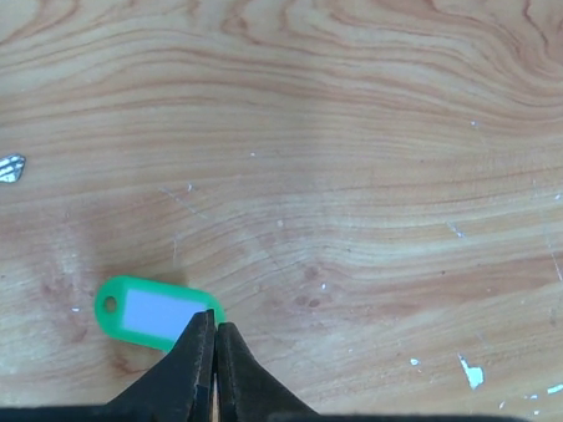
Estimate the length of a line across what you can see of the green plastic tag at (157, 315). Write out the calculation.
True span ≈ 2.3 cm
Edges: (151, 348), (165, 283)
Span in pixels = sqrt((165 - 151)^2 + (348 - 283)^2) = 66 px
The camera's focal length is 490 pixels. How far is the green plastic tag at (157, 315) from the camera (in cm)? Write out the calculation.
Distance = focal length * true span / span in pixels = 490 * 2.3 / 66 = 17.1 cm
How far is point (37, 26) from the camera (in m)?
0.16
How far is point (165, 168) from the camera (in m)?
0.17
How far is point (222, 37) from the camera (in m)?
0.17
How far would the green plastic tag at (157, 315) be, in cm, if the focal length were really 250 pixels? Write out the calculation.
Distance = focal length * true span / span in pixels = 250 * 2.3 / 66 = 8.7 cm
